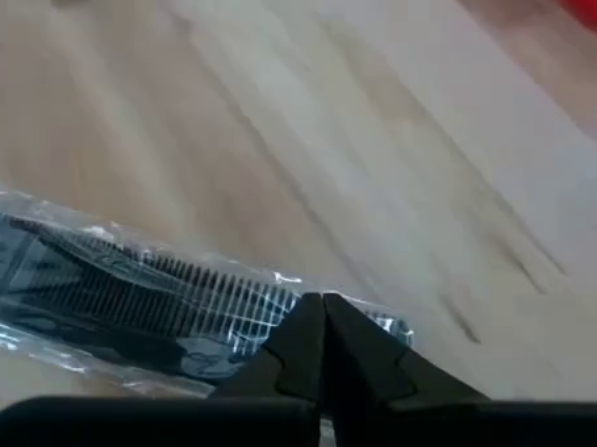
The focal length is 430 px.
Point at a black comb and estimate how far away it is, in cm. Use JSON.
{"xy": [174, 317], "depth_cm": 10.7}
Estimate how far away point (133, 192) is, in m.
0.114
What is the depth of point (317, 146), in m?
0.125
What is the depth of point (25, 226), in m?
0.109
